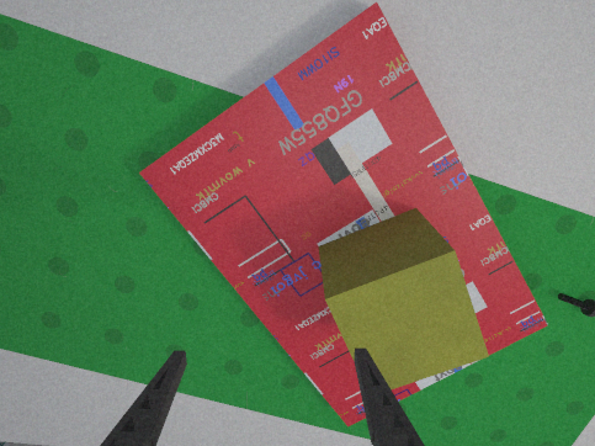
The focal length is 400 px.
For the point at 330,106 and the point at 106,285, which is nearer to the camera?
the point at 330,106

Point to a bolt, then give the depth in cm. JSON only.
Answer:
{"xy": [584, 306], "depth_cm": 27.6}

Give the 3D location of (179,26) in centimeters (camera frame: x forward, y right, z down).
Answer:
(22.4, -6.6, -10.9)

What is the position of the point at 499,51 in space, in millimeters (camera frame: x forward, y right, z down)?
(229, 115, -98)

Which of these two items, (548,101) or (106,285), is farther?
(106,285)

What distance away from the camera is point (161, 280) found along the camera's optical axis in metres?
0.277

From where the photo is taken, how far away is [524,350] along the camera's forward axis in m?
0.298

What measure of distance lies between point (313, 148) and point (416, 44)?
8.3 cm

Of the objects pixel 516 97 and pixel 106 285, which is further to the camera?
pixel 106 285

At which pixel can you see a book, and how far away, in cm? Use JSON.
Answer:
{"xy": [330, 184], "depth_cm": 23.4}

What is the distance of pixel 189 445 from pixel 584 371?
316mm

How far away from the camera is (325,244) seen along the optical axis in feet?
0.805

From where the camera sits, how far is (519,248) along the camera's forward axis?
0.270m

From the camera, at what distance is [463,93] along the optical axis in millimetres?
236

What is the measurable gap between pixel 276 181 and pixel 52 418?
10.55 inches

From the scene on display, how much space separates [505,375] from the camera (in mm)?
306

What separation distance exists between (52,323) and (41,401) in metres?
0.074

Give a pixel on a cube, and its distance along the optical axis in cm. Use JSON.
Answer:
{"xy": [402, 298], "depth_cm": 18.8}

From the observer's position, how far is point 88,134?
24.4cm

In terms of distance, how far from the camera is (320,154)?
229 millimetres
